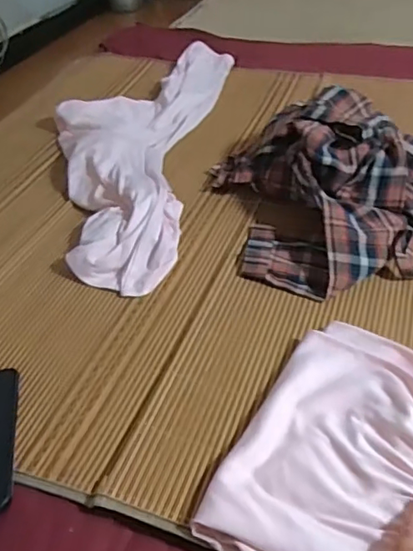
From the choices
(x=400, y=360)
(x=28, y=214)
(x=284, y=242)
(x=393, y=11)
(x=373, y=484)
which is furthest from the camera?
(x=393, y=11)

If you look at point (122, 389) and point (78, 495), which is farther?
point (122, 389)

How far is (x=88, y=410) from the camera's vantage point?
541 mm

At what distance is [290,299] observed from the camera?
2.139 ft

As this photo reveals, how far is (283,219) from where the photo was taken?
770mm

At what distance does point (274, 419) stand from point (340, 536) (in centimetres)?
11.8

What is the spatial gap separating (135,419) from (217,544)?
147mm

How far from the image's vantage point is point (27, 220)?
0.806 metres

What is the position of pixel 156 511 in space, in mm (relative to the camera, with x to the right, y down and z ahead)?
(-42, 198, 458)

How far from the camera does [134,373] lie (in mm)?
576

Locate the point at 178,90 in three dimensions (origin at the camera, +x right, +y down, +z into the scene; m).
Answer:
(-0.054, -0.362, 1.069)

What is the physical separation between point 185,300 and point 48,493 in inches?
10.51

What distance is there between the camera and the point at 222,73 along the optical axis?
1.137 m

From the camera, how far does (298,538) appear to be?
42.2 cm

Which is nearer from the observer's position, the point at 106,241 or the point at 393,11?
the point at 106,241

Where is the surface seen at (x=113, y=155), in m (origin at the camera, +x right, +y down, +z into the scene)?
(-0.147, -0.189, 0.857)

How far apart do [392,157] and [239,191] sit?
225 mm

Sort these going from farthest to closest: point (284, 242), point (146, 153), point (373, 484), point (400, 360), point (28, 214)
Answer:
point (146, 153)
point (28, 214)
point (284, 242)
point (400, 360)
point (373, 484)

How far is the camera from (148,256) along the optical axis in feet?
2.261

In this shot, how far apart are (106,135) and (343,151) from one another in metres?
0.377

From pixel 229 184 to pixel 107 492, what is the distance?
511mm

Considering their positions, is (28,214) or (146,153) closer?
(28,214)

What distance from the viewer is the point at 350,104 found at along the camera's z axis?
2.610 feet
